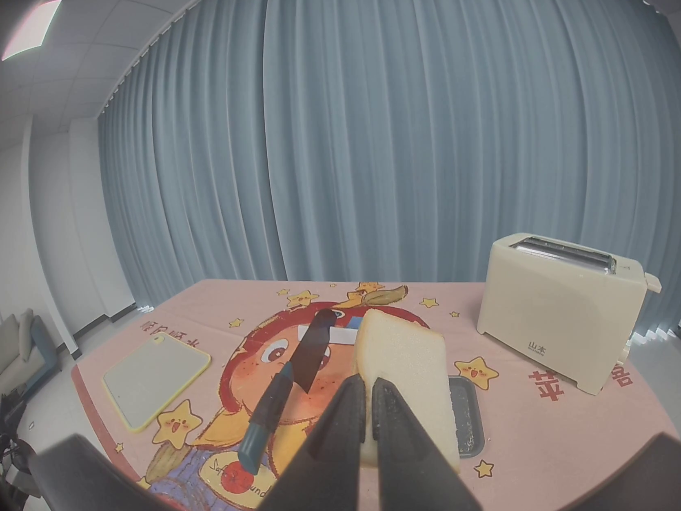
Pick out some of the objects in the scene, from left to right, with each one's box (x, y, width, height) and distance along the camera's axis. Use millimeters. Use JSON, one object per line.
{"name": "knife", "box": [237, 309, 100, 166], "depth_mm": 252}
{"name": "dark gray tray", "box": [449, 376, 36, 82], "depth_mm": 179}

